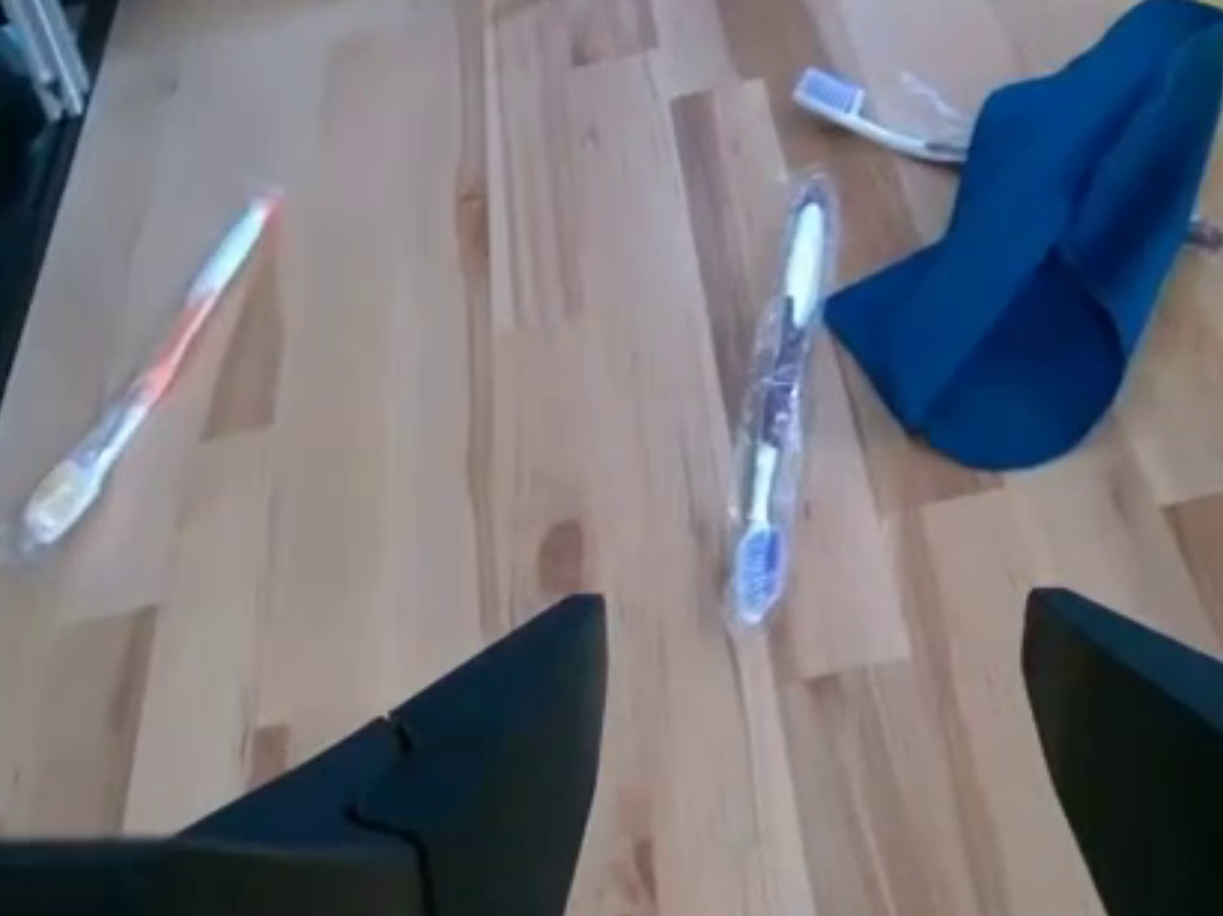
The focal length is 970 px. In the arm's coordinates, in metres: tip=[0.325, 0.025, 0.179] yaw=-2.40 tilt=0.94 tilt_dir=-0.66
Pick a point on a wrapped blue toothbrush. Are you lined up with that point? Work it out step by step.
Wrapped blue toothbrush: pixel (780, 401)
Spot straight below the gripper: (929, 888)
Error right in the picture: about -0.037 m
Error up in the picture: about 0.160 m
Picture right, in the arm's axes = (cos(yaw), sin(yaw)) = (cos(-2.40), sin(-2.40)) = (-0.737, -0.675)
Picture up, in the arm's axes = (-sin(yaw), cos(yaw)) = (0.675, -0.737)
Move = error right * picture right + error up * picture up = -0.037 * (-0.737, -0.675) + 0.160 * (0.675, -0.737) = (0.135, -0.093) m
Target = tip + move = (0.325, 0.025) + (0.135, -0.093) = (0.460, -0.068) m
Length of the move = sqrt(0.135^2 + (-0.093)^2) = 0.164 m
Lined up (within 0.02 m)? 0.164 >= 0.02, so no
